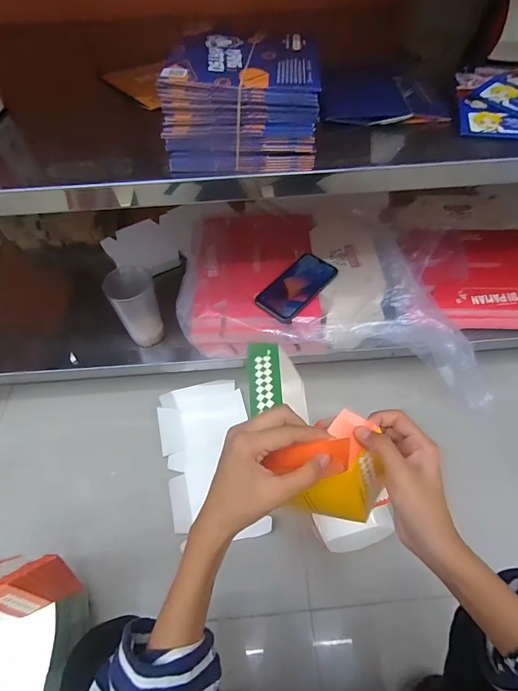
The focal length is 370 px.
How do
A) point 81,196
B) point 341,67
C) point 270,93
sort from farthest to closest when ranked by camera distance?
point 81,196, point 341,67, point 270,93

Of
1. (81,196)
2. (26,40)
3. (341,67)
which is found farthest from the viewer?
(81,196)

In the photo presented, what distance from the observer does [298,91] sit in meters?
0.370

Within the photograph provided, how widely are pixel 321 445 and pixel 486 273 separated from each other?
73.1cm

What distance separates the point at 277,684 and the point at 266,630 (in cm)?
6.6

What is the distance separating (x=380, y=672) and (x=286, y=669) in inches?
5.41

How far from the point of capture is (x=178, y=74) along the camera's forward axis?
37.8 centimetres

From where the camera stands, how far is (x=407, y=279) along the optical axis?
72.9 cm

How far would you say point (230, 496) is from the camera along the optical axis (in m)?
0.273

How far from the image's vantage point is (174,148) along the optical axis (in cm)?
41.2

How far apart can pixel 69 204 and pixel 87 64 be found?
0.272 meters

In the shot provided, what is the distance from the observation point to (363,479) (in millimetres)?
337

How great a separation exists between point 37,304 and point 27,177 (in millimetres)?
448

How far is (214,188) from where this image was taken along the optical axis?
1.125 metres

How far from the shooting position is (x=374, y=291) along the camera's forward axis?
2.343ft

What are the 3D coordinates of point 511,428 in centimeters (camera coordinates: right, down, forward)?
(60.4, 19.8, 89.5)

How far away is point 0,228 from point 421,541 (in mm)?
1022

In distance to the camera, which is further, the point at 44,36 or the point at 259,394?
the point at 44,36

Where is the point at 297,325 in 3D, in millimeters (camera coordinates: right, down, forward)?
(70, -36, 679)

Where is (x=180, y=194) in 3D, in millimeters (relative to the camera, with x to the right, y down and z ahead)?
(-240, -463, 1151)

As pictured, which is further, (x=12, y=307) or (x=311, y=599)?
(x=12, y=307)

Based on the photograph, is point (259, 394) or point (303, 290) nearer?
point (259, 394)

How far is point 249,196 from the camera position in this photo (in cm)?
60.7
